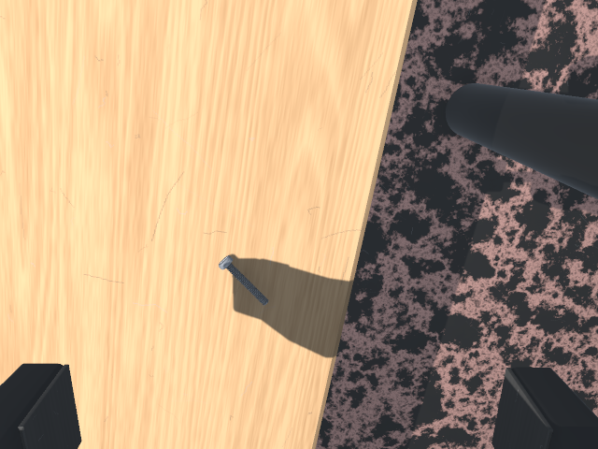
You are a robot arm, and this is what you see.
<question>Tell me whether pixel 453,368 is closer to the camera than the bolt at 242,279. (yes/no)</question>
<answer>no</answer>
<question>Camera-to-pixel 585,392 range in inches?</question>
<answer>Maybe 39.9 inches.</answer>
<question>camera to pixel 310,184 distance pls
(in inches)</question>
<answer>The depth is 6.8 inches.</answer>
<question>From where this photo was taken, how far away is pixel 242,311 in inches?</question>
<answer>7.4 inches from the camera.</answer>
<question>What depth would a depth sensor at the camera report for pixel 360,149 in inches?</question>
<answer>About 6.6 inches.</answer>
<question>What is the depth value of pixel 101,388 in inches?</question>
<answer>Pixel 101,388 sits about 7.9 inches away.</answer>
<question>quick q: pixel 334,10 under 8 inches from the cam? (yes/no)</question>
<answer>yes</answer>
